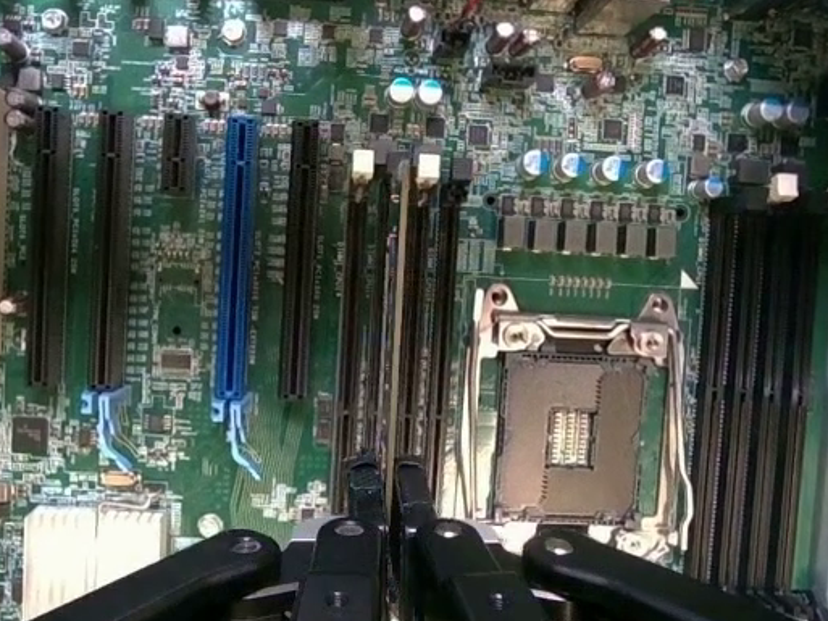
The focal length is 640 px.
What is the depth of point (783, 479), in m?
0.217
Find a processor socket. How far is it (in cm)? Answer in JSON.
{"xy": [570, 433], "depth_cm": 21.5}
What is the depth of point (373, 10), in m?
0.209
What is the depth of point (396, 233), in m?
0.208
